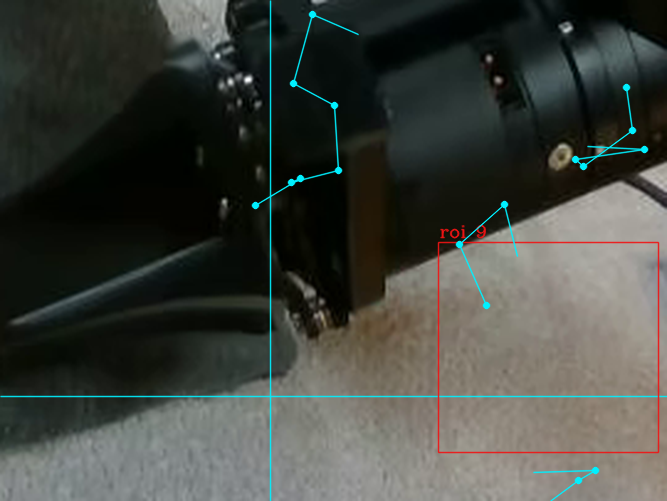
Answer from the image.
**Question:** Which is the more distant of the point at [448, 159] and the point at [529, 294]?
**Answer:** The point at [529, 294]

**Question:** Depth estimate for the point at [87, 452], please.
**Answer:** 41.1cm

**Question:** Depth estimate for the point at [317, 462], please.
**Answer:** 47.0cm

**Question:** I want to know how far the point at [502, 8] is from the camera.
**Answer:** 30.0cm

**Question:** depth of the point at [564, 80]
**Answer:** 29.9cm

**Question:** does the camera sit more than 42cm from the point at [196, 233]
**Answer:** No

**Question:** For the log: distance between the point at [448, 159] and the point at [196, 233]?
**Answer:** 5.1cm

